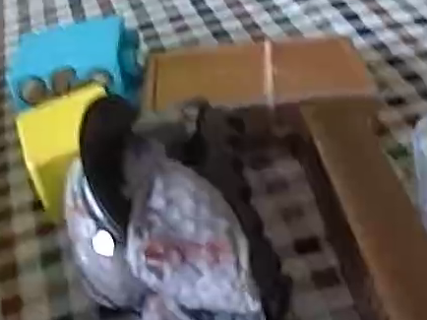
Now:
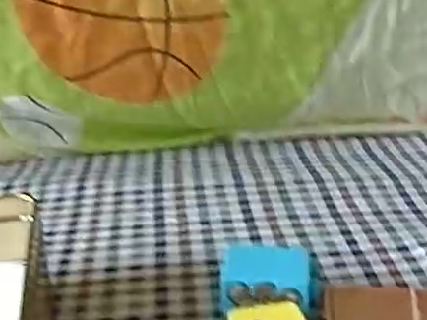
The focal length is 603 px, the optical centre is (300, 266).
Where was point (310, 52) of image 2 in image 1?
out of view
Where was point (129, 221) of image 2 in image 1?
out of view
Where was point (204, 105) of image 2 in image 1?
out of view
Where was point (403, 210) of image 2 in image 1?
out of view
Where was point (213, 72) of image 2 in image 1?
out of view
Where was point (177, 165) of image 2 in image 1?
out of view
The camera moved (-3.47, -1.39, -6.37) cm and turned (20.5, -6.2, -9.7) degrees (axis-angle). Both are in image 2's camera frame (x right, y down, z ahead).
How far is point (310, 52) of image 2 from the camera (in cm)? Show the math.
Same point in image 1: out of view, so can't triangulate
Depth by eye ≈ 43.5 cm
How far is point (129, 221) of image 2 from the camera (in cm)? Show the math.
Same point in image 1: out of view, so can't triangulate
Depth by eye ≈ 36.2 cm
